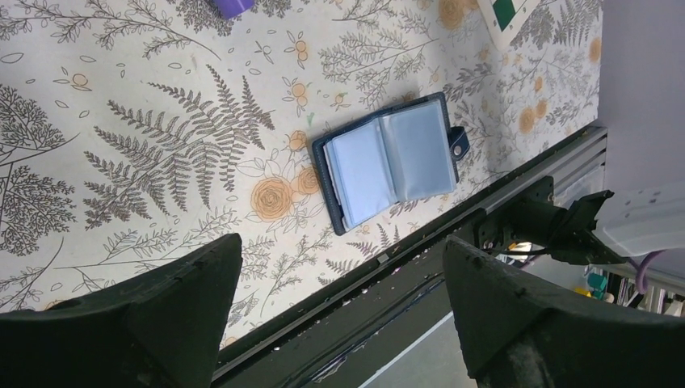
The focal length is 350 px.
Guess how far the surface at (x=314, y=277) is from the lens.
=> 35.7cm
Quick check: how far is the surface at (x=314, y=277) from the surface at (x=305, y=266)?
=> 1.8cm
Is the surface at (x=368, y=117) more than 80cm from where the picture was taken? Return a boolean.
=> false
How much distance lies between the surface at (x=510, y=23) and the surface at (x=584, y=207), point to point?
=> 25.4cm
Report the depth value at the surface at (x=305, y=266).
=> 34.9cm
Could you estimate how far the surface at (x=584, y=207) is from the camera?
=> 43.7cm
